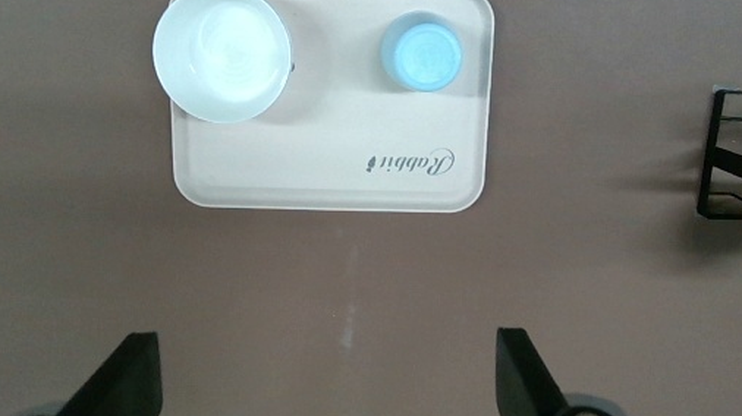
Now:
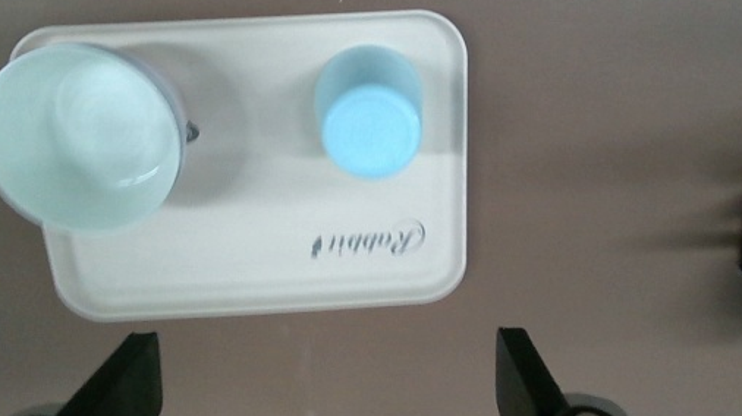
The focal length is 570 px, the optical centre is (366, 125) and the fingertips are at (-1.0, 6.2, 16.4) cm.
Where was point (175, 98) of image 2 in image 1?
[285, 35]
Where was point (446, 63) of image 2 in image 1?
[478, 28]
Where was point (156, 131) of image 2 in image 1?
[267, 58]
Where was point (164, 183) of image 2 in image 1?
[269, 97]
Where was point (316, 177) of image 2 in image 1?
[376, 109]
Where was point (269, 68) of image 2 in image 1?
[350, 22]
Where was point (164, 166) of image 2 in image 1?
[270, 84]
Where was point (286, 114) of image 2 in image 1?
[360, 58]
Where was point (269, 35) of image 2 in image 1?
out of view
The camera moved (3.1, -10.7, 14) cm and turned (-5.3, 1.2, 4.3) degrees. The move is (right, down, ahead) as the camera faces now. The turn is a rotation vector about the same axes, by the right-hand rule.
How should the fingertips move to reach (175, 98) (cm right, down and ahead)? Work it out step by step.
Same point in image 1: (285, 35)
Lens distortion: small
Corrected for the turn = (285, 35) rotated by (5.3, -1.2, -4.3) degrees = (262, -13)
Parallax in y = -13 − 98 = -111 px
Pixels from centre = -13 − 125 = -138 px
Depth = (focal length × move down − pixels from centre × move ahead) ÷ parallax = (570 × (-10.7) − (-138) × 14) ÷ (-111) = (-6099 − (-1932)) ÷ (-111) = -4167 ÷ (-111) = 37.5 cm
Right of the camera = (x − centre x) × depth ÷ focal length = (175 − 366) × 37.5 ÷ 570 = -12.6 cm
Down from the camera = (y − centre y) × depth ÷ focal length = (98 − 125) × 37.5 ÷ 570 = -1.8 cm
From the fingertips = (right, down, depth) − fingertips = (-12.6, -1.8, 37.5) − (-1.0, 6.2, 16.4) = (-11.6, -8.0, 21.1) cm
Is that point where the fingertips would close? no
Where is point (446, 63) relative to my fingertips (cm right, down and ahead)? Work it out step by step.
Same point in image 1: (478, 28)
Lens distortion: small
Corrected for the turn = (478, 28) rotated by (5.3, -1.2, -4.3) degrees = (458, -35)
Parallax in y = -35 − 63 = -98 px
Pixels from centre = -35 − 125 = -160 px
Depth = (focal length × move down − pixels from centre × move ahead) ÷ parallax = (570 × (-10.7) − (-160) × 14) ÷ (-98) = (-6099 − (-2240)) ÷ (-98) = -3859 ÷ (-98) = 39.4 cm
Right of the camera = (x − centre x) × depth ÷ focal length = (446 − 366) × 39.4 ÷ 570 = 5.5 cm
Down from the camera = (y − centre y) × depth ÷ focal length = (63 − 125) × 39.4 ÷ 570 = -4.3 cm
From the fingertips = (right, down, depth) − fingertips = (5.5, -4.3, 39.4) − (-1.0, 6.2, 16.4) = (6.5, -10.5, 23.0) cm
Is that point where the fingertips would close? no
